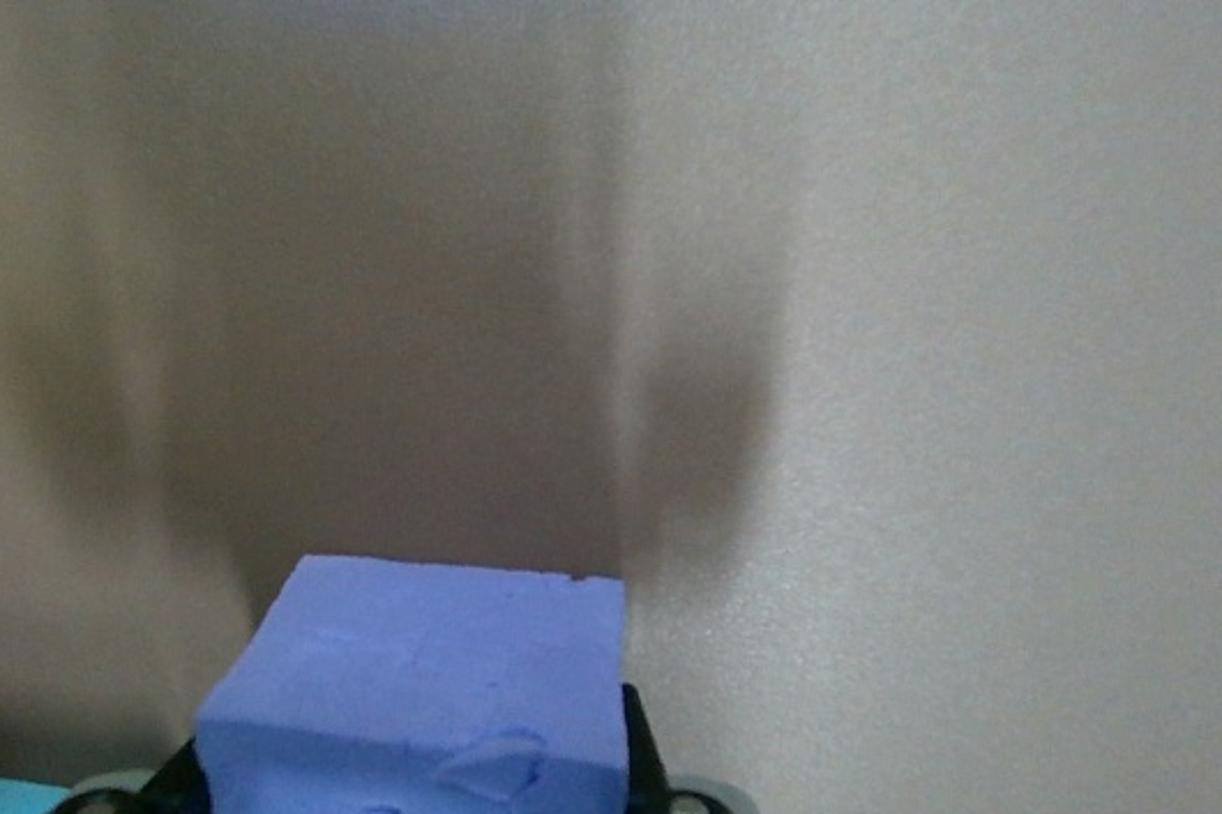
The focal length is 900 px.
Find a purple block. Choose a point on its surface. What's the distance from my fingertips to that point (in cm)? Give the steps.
Where the fingertips would meet: pixel (435, 755), depth ~ 16.4 cm
Purple block: pixel (416, 741), depth ~ 11.8 cm
Ahead = object depth - fingertip depth = 11.8 - 16.4 = -4.6 cm
Right of the fingertips ~ 0.0 cm
Down from the fingertips ~ -2.0 cm
Distance = sqrt(ahead**2 + right**2 + down**2) = sqrt((-4.6)**2 + 0.0**2 + (-2.0)**2) = 5.0 cm
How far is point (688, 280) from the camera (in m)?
0.153
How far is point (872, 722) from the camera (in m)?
0.170
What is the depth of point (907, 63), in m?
0.141
